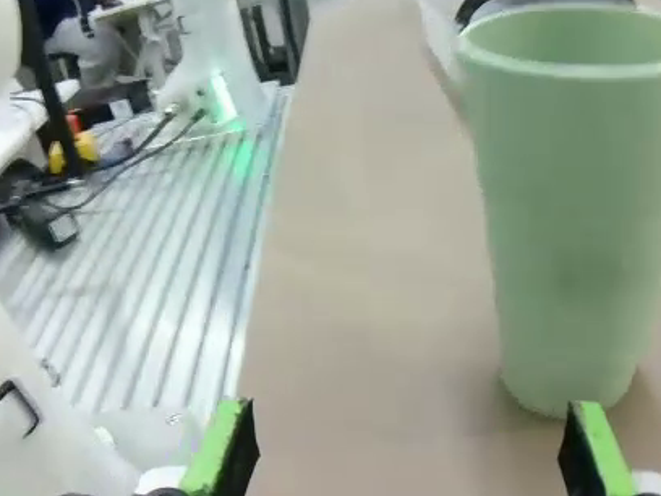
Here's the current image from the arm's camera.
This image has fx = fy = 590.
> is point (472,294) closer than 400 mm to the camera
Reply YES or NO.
YES
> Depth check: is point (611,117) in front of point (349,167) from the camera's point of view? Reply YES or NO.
YES
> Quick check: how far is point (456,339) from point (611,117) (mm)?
approx. 167 mm
